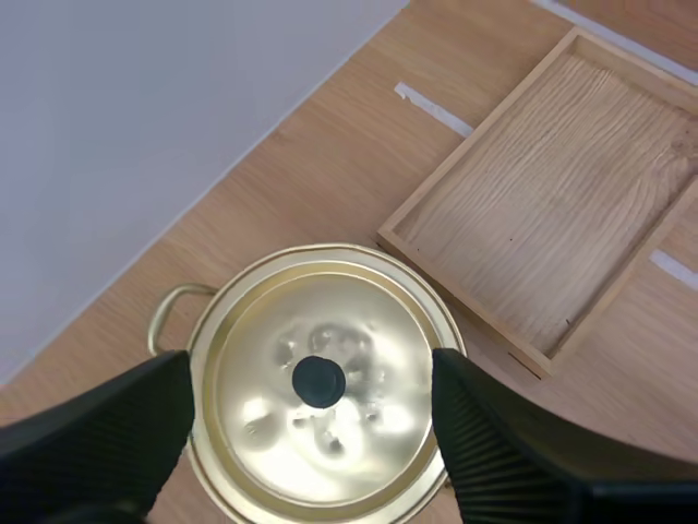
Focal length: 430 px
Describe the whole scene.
A view from above shows a gold-coloured pot with a dented lid and a black knob on a wood-grain surface, with black gripper fingers on either side of it. A shallow rectangular wooden tray lies to the upper right, with pale strips of tape near it. A plain grey area fills the upper left.

delta depth point (636, 411) vs point (431, 322)?
about 4 cm

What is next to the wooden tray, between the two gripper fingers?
A gold-coloured lidded pot is next to the wooden tray.

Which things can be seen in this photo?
A gold-coloured pot with a lid, a wooden tray, pale strips of tape, a wood-grain surface and two black gripper fingers are in view.

Range to point (337, 268)?
about 27 cm

